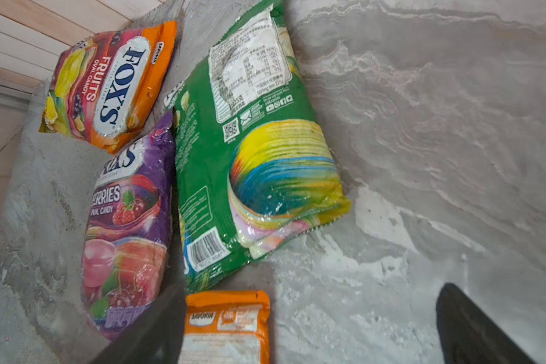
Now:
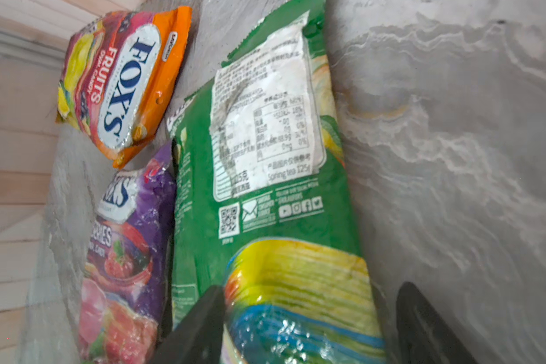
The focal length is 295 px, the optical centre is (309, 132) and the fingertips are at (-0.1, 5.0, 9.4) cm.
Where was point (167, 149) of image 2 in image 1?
[167, 117]
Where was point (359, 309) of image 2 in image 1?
[319, 146]
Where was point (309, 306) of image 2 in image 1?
[290, 152]
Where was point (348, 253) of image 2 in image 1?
[309, 121]
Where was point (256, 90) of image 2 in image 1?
[243, 49]
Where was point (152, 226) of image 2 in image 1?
[159, 173]
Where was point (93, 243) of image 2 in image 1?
[96, 210]
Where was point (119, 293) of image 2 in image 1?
[129, 234]
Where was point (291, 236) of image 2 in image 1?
[275, 119]
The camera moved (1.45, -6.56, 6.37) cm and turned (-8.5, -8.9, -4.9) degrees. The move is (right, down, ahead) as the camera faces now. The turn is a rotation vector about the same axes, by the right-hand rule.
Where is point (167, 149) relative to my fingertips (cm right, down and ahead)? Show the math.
In image 1: (167, 117)
Lens distortion: small
Without the rotation = (167, 117) rotated by (8.5, 8.9, 4.9) degrees = (221, 65)
Disparity in y = 65 − 149 = -84 px
Pixels from centre = 65 − 132 = -67 px
Depth = (focal length × move down − pixels from centre × move ahead) / disparity = (295 × (-6.56) − (-67) × 6.37) / (-84) = (-1935.2 − (-426.79)) / (-84) = -1508.41 / (-84) = 18.0 cm
Right of the camera = (x − centre x) × depth / focal length = (167 − 309) × 18.0 / 295 = -8.7 cm
Down from the camera = (y − centre y) × depth / focal length = (149 − 132) × 18.0 / 295 = 1.0 cm
From the fingertips = (right, down, depth) − fingertips = (-8.7, 1.0, 18.0) − (-0.1, 5.0, 9.4) = (-8.6, -4.0, 8.6) cm
If I closed now, would that point be between the fingertips? no
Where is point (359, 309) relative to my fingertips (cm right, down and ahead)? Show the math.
In image 1: (319, 146)
Lens distortion: small
Without the rotation = (319, 146) rotated by (8.5, 8.9, 4.9) degrees = (366, 105)
Disparity in y = 105 − 309 = -204 px
Pixels from centre = 105 − 132 = -27 px
Depth = (focal length × move down − pixels from centre × move ahead) / disparity = (295 × (-6.56) − (-27) × 6.37) / (-204) = (-1935.2 − (-171.99)) / (-204) = -1763.21 / (-204) = 8.6 cm
Right of the camera ≈ 1.5 cm
Down from the camera ≈ 4.9 cm
From the fingertips = (right, down, depth) − fingertips = (1.5, 4.9, 8.6) − (-0.1, 5.0, 9.4) = (1.6, -0.1, -0.8) cm
If I closed now, would that point be between the fingertips? yes
